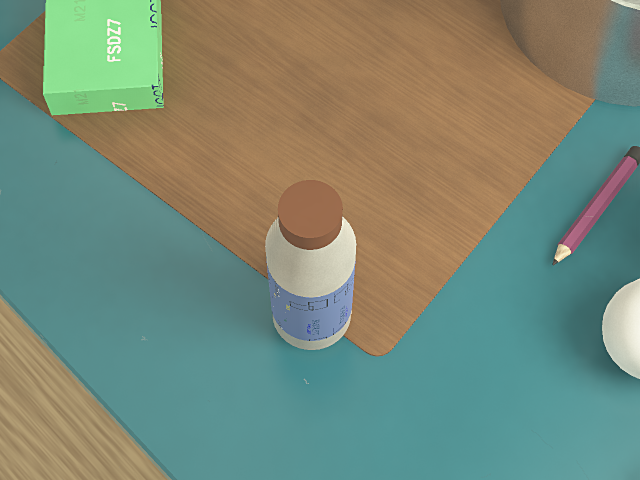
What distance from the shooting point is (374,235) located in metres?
0.642

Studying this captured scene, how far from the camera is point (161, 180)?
65.7 cm

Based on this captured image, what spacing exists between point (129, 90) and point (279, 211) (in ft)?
0.652

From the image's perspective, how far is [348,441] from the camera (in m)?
0.591

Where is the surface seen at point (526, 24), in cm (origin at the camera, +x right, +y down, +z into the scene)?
(12.7, -13.3, 67.4)

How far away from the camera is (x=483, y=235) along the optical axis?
25.27 inches

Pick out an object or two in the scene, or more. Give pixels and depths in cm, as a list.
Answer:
- bottle (311, 266): 51.9 cm

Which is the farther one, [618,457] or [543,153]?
[543,153]

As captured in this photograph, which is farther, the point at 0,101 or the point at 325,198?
the point at 0,101

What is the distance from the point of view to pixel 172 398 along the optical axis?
60.1cm

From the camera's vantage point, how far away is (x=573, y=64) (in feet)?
2.171

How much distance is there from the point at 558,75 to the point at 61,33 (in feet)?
1.013

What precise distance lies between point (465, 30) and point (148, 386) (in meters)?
0.304

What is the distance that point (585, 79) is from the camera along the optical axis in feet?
2.193

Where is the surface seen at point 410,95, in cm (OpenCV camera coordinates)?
(5.7, -9.0, 68.3)

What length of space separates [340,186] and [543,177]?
123mm

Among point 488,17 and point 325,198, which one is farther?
point 488,17

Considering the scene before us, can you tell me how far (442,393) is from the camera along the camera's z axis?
23.73 inches
